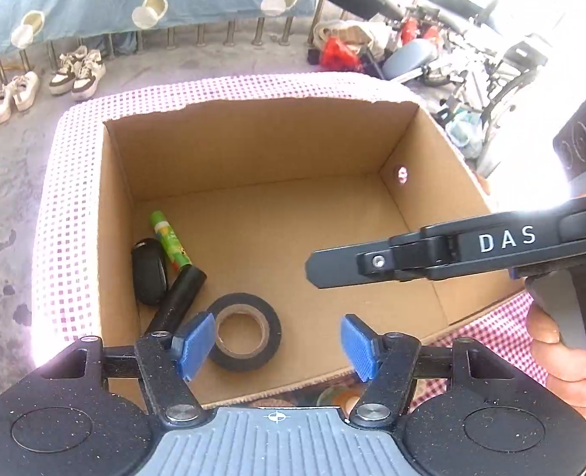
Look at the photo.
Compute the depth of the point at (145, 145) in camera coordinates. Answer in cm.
24.2 cm
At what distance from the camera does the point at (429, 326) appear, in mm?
293 mm
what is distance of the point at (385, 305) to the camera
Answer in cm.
29.5 cm
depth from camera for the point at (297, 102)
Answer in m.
0.258 m
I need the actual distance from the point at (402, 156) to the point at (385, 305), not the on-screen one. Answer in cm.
16.1 cm
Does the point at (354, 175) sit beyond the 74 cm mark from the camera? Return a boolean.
false
